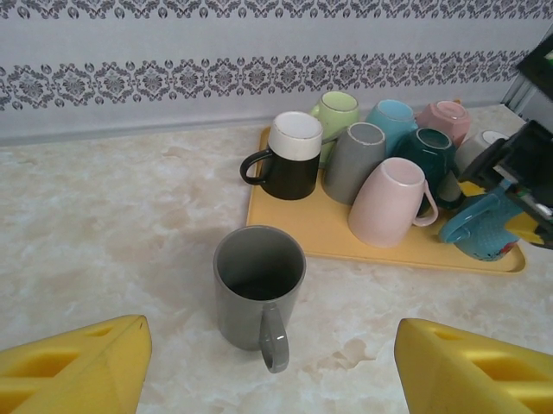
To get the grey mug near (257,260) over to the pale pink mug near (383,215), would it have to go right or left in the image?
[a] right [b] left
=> a
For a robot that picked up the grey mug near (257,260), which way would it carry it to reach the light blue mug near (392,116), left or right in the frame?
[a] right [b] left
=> a
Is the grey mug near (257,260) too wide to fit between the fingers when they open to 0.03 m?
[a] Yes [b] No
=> a
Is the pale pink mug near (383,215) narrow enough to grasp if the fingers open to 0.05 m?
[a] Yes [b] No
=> b
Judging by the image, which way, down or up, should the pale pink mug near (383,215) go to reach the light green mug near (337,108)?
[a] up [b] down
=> a
